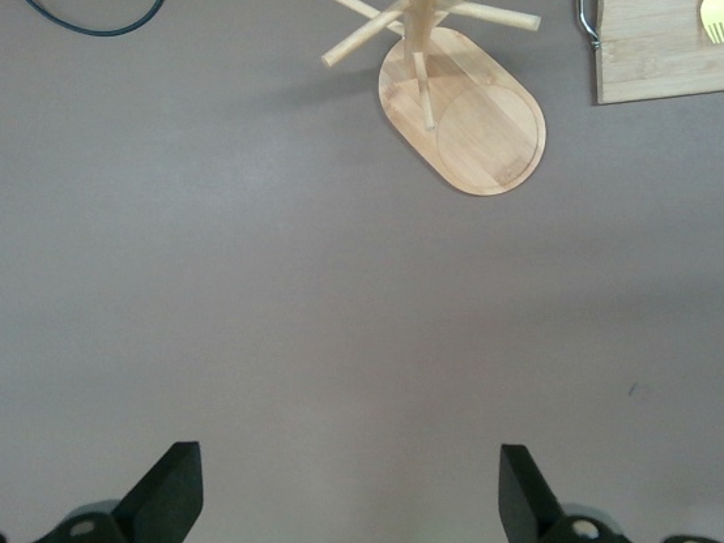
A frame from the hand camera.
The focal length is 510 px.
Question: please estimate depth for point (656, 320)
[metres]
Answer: 0.623 metres

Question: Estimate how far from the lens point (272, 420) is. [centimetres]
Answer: 68.4 centimetres

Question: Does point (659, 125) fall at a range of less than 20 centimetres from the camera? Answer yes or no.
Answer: no

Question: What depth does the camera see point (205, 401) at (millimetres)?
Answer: 687 millimetres

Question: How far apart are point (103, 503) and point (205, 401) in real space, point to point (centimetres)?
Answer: 22.3 centimetres

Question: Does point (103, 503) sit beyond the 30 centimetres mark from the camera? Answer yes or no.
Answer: yes

